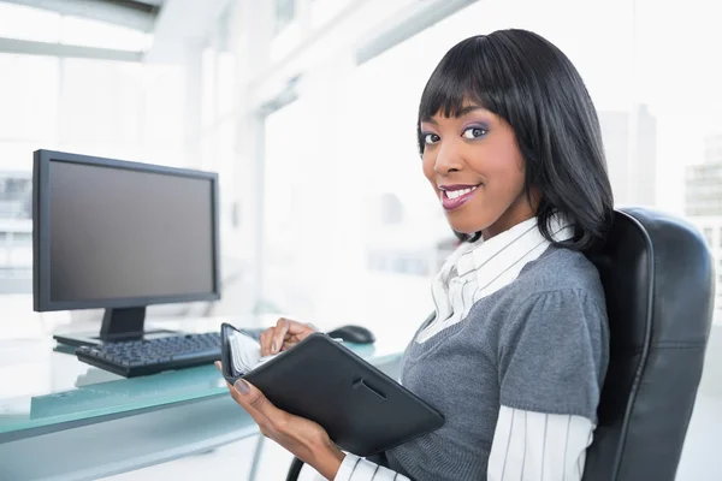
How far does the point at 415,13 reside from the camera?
207 cm

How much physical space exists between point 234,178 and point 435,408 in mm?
3836

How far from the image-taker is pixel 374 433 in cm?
84

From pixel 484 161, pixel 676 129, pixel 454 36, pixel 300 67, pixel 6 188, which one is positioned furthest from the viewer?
pixel 6 188

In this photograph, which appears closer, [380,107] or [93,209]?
[93,209]

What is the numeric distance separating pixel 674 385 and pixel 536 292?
190mm

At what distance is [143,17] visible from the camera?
18.1 feet

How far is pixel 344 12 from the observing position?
8.24 ft

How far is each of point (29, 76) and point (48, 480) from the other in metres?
5.29

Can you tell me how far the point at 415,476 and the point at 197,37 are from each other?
5.68 m

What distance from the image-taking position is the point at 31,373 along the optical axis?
1.09 meters

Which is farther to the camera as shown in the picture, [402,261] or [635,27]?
[402,261]

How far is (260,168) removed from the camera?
4062 mm

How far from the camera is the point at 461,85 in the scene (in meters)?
0.81

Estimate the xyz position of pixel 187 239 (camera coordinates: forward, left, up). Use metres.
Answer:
(1.48, 0.47, 0.00)

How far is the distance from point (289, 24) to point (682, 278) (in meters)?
3.32

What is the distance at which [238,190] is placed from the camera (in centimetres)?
427

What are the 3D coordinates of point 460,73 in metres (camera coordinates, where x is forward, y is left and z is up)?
(0.82, -0.15, 0.25)

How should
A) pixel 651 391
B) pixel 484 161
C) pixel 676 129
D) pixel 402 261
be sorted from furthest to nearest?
pixel 402 261 → pixel 676 129 → pixel 484 161 → pixel 651 391

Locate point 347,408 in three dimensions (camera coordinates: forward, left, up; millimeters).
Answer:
(800, 20, -245)

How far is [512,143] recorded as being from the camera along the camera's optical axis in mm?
780

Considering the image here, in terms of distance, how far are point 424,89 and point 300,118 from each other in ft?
7.51

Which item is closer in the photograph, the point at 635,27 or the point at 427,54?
the point at 635,27
